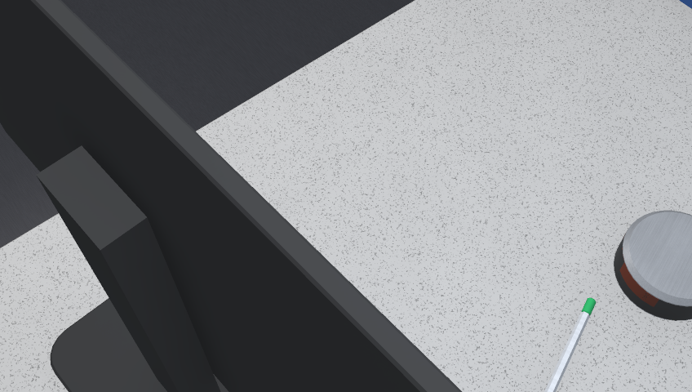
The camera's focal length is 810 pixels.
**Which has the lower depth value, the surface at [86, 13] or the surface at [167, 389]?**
the surface at [167, 389]

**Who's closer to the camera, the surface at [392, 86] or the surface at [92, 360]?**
the surface at [92, 360]

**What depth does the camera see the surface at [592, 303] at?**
636 mm

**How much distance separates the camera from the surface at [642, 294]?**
622 mm

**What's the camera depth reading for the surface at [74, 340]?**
622 mm

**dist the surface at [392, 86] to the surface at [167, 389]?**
354 mm

